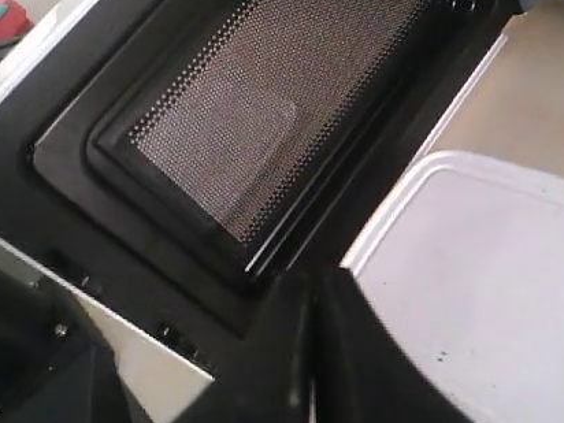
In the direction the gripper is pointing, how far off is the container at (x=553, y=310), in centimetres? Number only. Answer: 22.0
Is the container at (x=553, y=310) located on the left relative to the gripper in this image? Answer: No
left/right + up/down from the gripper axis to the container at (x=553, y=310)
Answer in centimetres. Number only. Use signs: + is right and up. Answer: [13.5, -15.2]
